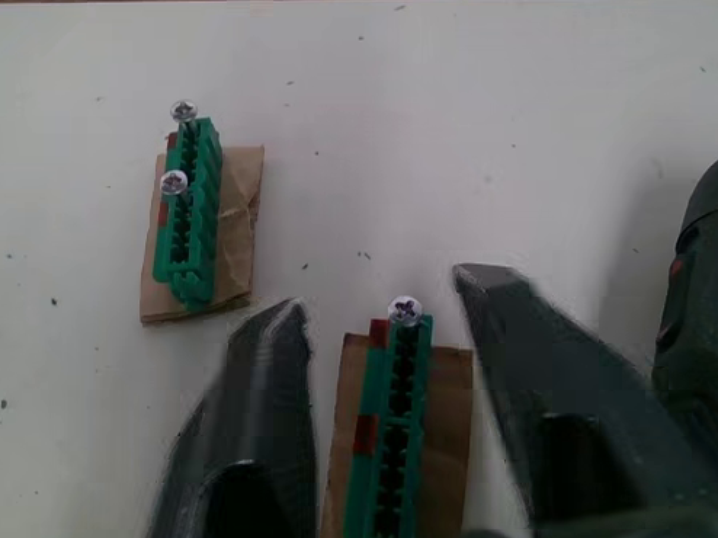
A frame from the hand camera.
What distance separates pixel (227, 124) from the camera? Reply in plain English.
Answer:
The camera is 14.4 cm from pixel (227, 124).
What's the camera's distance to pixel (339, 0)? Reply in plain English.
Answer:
17.0 cm.
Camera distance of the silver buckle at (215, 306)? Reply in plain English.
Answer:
This photo doesn't show any silver buckle.
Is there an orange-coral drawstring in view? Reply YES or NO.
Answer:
NO
